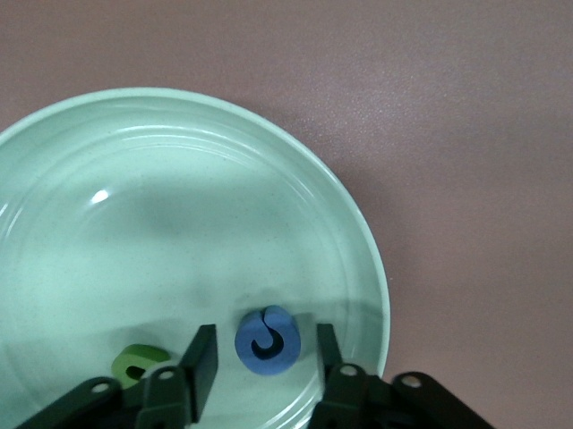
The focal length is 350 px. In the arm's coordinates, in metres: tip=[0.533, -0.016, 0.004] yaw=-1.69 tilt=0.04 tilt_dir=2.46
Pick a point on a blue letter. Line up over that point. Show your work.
Blue letter: at (266, 340)
Where the gripper would land: (265, 341)
Offset right in the image ~ 0.001 m
Offset up in the image ~ 0.002 m
Image right, in the arm's axes = (cos(yaw), sin(yaw)) = (cos(-1.69), sin(-1.69)) = (-0.119, -0.993)
Image up, in the arm's axes = (-sin(yaw), cos(yaw)) = (0.993, -0.119)
Move = offset right * image right + offset up * image up = 0.001 * (-0.119, -0.993) + 0.002 * (0.993, -0.119) = (0.002, -0.001) m
New position = tip + move = (0.533, -0.016) + (0.002, -0.001) = (0.535, -0.017) m
Distance to move = sqrt(0.002**2 + (-0.001)**2) = 0.002 m
Lined up before moving (within 0.02 m)? 0.002 < 0.02, so yes
